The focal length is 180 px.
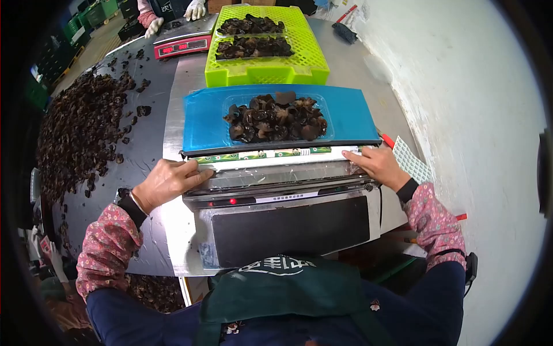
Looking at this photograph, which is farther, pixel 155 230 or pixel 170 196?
pixel 155 230

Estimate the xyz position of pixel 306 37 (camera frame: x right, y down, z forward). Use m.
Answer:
(0.086, -0.478, 0.488)

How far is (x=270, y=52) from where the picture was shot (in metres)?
0.411

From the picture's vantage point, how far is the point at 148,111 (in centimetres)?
51.9

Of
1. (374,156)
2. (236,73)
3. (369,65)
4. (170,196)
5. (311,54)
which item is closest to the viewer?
(170,196)

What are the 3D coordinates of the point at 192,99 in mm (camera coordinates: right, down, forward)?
(-223, -182, 374)

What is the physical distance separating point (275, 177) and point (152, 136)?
1.616 feet

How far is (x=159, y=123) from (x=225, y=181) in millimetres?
424

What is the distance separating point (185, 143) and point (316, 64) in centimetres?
42.4

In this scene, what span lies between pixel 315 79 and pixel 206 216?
1.568ft

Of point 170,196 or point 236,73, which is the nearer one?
point 170,196

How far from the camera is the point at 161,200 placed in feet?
0.857

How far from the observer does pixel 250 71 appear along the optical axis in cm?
42.5

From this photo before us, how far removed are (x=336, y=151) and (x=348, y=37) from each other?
87.0cm

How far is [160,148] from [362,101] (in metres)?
0.659

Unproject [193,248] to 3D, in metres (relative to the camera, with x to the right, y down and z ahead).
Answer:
(-0.259, 0.219, 0.438)

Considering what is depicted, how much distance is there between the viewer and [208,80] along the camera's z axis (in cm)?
42.3

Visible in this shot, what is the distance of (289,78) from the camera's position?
0.465 m

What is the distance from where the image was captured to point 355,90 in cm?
44.9

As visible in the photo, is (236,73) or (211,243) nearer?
(211,243)

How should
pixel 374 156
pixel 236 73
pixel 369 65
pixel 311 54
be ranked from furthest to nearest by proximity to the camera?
1. pixel 369 65
2. pixel 311 54
3. pixel 236 73
4. pixel 374 156

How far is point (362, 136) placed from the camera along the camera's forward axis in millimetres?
403

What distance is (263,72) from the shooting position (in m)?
0.447
